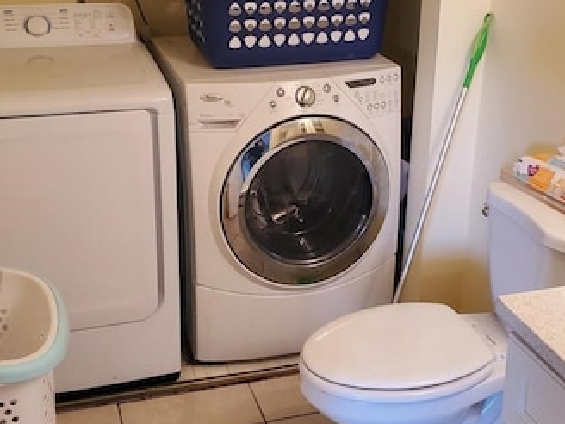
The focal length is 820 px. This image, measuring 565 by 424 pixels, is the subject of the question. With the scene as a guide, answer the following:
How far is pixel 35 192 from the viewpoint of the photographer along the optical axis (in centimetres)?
210

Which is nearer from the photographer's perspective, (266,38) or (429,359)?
(429,359)

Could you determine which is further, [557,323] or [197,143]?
[197,143]

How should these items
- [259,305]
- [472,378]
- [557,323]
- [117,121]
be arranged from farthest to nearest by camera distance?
[259,305]
[117,121]
[472,378]
[557,323]

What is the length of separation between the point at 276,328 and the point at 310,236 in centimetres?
29

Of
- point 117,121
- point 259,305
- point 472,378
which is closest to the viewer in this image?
point 472,378

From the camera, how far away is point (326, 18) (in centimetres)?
232

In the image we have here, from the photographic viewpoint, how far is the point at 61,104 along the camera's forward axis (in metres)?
2.03

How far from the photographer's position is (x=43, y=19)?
8.07 feet

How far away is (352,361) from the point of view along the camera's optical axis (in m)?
1.78

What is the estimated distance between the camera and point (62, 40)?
248 cm

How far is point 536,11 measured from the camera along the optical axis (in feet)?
6.69

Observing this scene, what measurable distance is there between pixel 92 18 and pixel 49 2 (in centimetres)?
23

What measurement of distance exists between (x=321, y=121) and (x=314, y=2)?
0.34 meters

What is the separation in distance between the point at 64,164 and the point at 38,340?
0.50 metres

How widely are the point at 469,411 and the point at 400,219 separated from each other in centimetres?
88

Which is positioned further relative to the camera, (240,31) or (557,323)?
(240,31)

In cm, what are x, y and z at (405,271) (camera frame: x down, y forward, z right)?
(18, 255, 38)

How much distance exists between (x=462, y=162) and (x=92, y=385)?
125 cm

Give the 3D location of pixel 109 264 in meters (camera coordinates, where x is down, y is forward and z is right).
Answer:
(0.14, 2.24, -0.47)

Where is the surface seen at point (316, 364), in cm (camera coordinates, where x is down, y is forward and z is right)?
(33, 179, 7)

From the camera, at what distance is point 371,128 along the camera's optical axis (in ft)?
7.72

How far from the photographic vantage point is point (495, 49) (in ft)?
7.34
